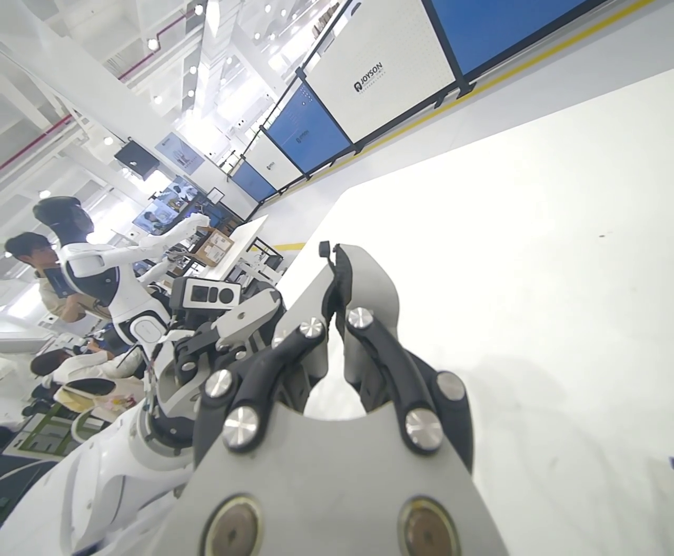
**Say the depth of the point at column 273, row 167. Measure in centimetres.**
402 cm.

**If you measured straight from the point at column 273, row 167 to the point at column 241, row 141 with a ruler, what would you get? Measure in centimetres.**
130 cm.

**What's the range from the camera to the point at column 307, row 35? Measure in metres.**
4.09 m.

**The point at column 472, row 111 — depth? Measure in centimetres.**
187 cm.

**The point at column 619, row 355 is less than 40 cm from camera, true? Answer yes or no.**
Yes.

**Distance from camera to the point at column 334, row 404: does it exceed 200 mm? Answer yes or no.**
Yes.

